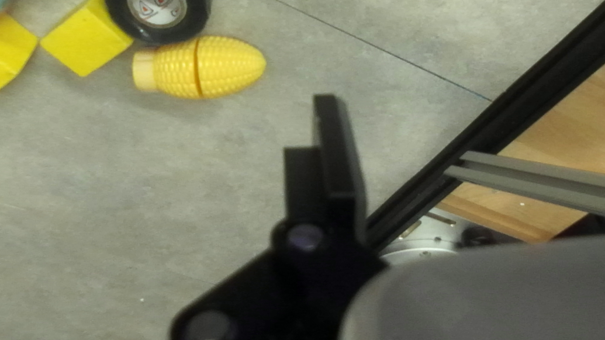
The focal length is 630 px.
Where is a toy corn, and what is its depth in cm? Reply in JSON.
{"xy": [203, 68], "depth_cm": 36.7}
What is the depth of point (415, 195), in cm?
47.7
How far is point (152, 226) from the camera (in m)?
0.535
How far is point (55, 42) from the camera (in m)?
0.358
